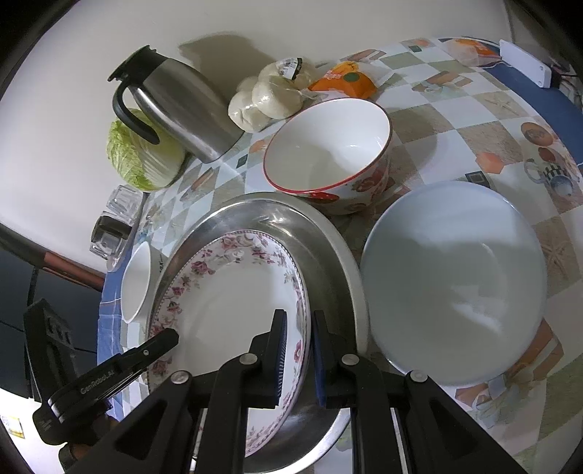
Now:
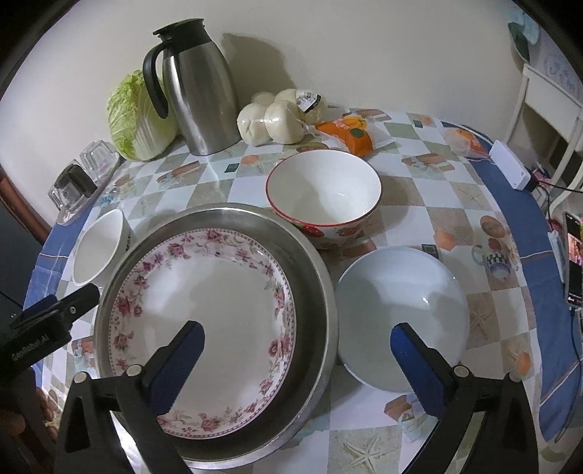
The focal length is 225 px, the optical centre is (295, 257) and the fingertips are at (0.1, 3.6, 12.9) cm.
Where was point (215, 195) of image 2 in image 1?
[233, 193]
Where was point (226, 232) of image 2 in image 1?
[236, 234]
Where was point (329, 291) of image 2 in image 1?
[349, 262]
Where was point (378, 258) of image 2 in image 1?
[410, 205]
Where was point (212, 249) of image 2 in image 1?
[232, 257]
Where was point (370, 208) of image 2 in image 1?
[382, 149]
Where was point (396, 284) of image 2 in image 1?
[442, 232]
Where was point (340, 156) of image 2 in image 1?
[333, 104]
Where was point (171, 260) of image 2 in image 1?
[198, 279]
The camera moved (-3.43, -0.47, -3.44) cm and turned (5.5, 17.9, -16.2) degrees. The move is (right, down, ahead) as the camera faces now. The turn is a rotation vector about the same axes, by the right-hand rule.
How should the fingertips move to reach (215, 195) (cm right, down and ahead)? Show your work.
Same point in image 1: (233, 193)
Lens distortion: too large to triangulate
Depth by eye ≈ 29.8 cm
Right of the camera ≈ -11.4 cm
Down from the camera ≈ -8.8 cm
Offset = (right, down, depth) − fingertips = (-11.4, -8.8, 29.8) − (0.1, 3.6, 12.9) = (-11.5, -12.4, 16.9) cm
Would the fingertips close on that exact spot? no
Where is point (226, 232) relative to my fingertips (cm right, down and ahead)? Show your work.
Same point in image 1: (236, 234)
Lens distortion: small
With the camera's turn undone = (236, 234) rotated by (-5.5, -17.9, 16.2) degrees = (161, 226)
Disparity in x = 161 − 226 = -65 px
Pixels from centre = 161 − 295 = -134 px
Depth = (focal length × move right − pixels from centre × move ahead) ÷ disparity = (225 × (-3.43) − (-134) × (-3.44)) ÷ (-65) = (-771.75 − 460.96) ÷ (-65) = -1232.71 ÷ (-65) = 19.0 cm
Right of the camera ≈ -6.1 cm
Down from the camera ≈ -2.2 cm
Offset = (right, down, depth) − fingertips = (-6.1, -2.2, 19.0) − (0.1, 3.6, 12.9) = (-6.2, -5.8, 6.1) cm
Would the fingertips close on that exact spot? no
